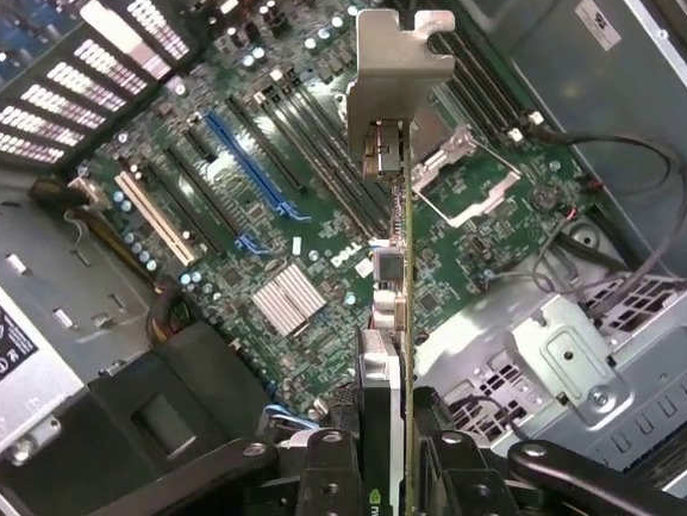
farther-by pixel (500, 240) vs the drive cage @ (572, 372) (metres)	0.077
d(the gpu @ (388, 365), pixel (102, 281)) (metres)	0.258
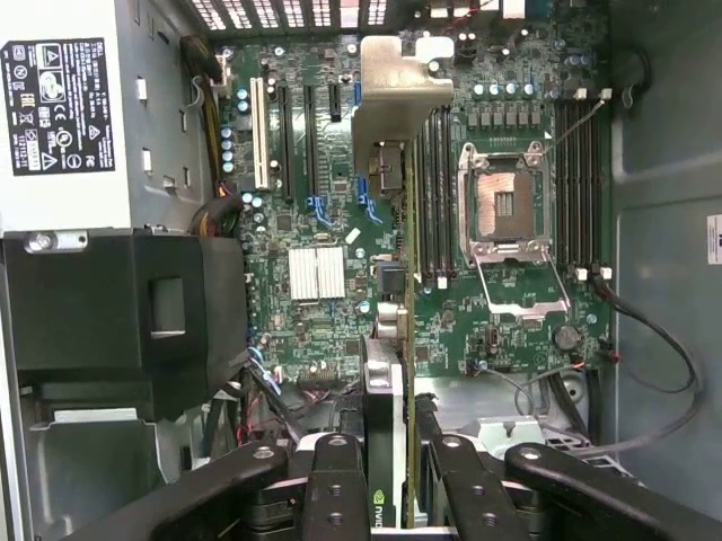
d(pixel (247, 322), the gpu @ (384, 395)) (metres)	0.258
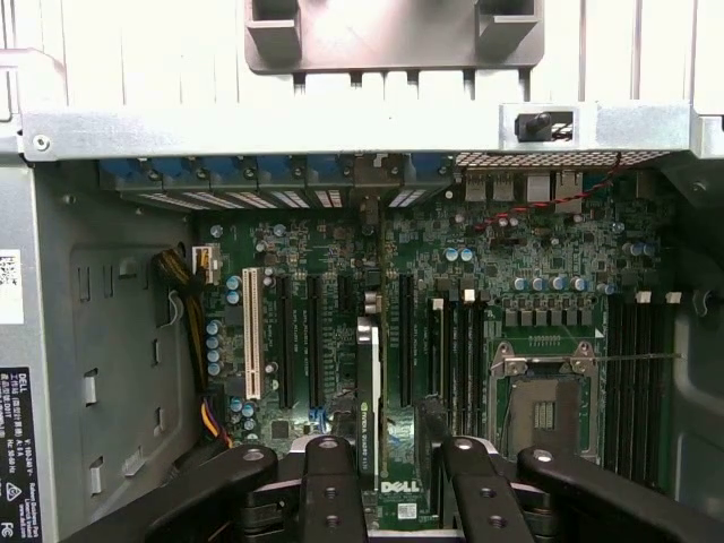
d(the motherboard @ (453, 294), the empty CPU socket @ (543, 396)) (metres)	0.100
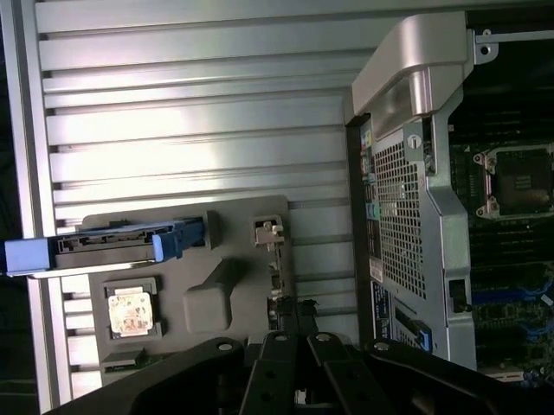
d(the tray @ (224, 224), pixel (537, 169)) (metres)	0.333
